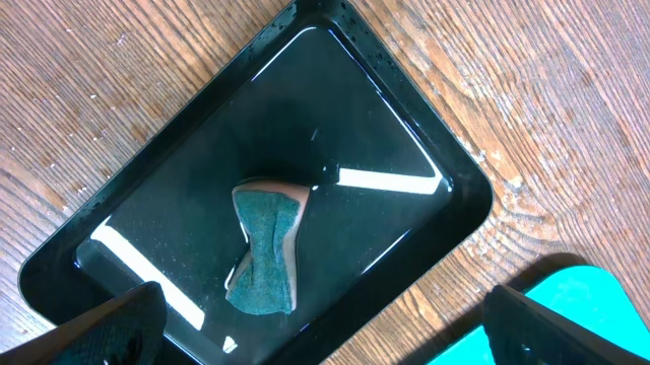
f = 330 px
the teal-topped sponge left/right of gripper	left
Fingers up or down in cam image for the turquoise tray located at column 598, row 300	down
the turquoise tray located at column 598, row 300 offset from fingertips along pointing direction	5.7 in
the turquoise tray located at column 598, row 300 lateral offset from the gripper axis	9.6 in right
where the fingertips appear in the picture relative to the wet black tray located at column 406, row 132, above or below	below
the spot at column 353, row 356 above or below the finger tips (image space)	below
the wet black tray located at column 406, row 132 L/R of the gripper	right
